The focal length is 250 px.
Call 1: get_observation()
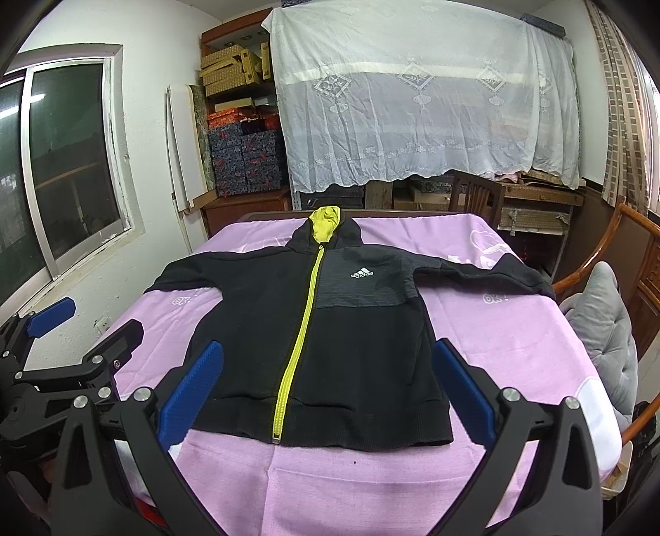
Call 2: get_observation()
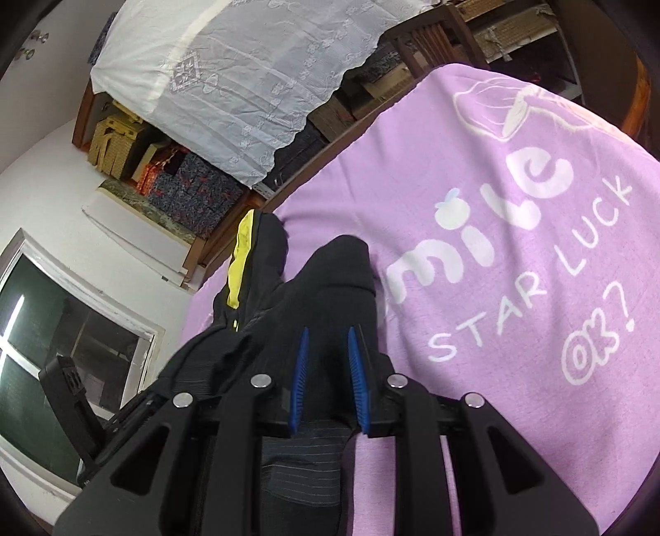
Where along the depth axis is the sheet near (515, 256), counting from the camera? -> That's 5.0 inches.
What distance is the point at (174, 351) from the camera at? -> About 45.8 inches from the camera.
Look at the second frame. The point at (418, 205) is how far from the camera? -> About 8.5 inches.
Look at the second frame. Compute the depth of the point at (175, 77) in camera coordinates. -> 26.0 inches, roughly.
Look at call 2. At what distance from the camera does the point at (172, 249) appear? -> About 53.4 inches.
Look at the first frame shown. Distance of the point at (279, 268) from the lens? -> Somewhere near 20.3 inches.
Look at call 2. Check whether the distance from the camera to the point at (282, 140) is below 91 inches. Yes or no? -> yes
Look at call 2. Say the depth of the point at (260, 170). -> The depth is 40.6 inches.
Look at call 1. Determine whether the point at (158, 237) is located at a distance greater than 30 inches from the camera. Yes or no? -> yes
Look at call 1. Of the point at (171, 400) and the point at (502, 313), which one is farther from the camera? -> The point at (502, 313) is deeper.
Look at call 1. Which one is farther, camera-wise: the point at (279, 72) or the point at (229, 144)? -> It's the point at (229, 144).
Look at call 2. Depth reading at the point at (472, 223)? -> The camera is 6.5 inches from the point at (472, 223).
